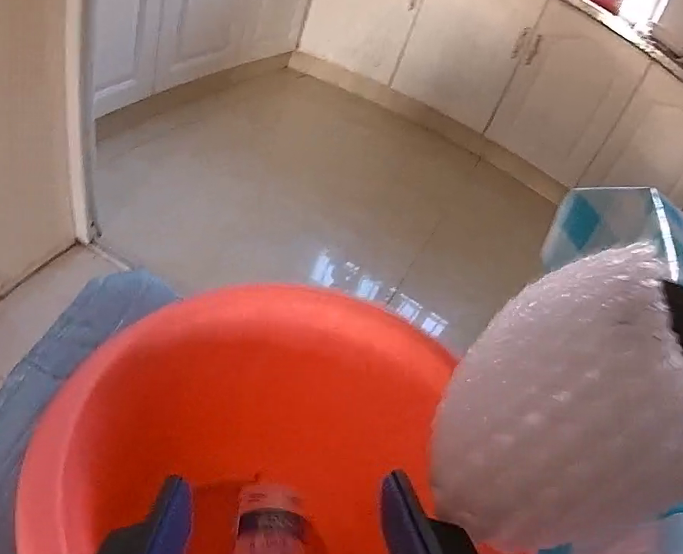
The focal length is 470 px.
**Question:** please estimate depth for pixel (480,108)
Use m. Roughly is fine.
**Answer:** 1.7 metres

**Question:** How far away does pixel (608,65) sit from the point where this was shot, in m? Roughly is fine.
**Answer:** 1.3 metres

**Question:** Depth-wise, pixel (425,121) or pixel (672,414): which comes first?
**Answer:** pixel (672,414)

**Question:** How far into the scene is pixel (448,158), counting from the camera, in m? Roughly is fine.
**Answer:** 1.7 metres

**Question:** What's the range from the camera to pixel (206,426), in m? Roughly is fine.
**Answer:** 0.3 metres

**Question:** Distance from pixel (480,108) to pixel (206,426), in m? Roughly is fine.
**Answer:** 1.7 metres

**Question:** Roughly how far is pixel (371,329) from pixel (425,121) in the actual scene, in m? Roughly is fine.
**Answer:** 1.7 metres

